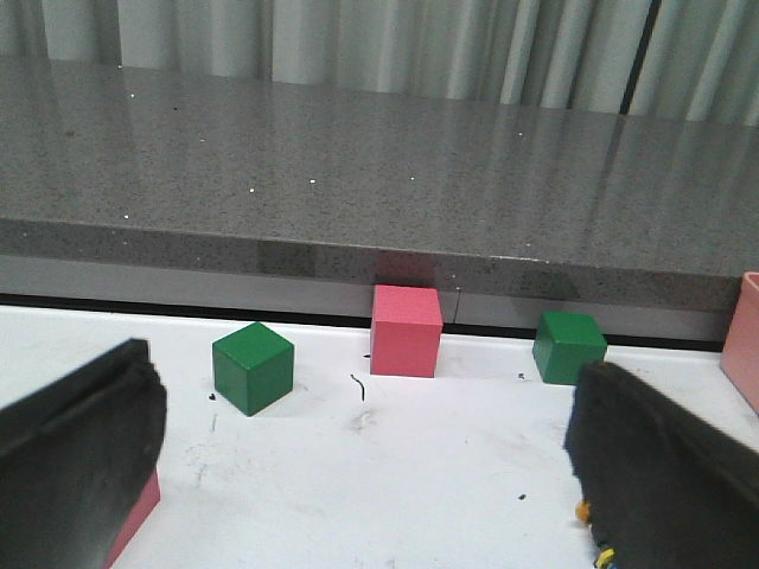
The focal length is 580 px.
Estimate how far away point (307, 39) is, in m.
1.04
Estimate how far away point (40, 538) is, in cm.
7.1
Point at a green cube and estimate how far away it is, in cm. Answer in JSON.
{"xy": [569, 346], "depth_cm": 51.9}
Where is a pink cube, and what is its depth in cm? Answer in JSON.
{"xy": [404, 330], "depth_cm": 50.2}
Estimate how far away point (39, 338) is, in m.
0.53
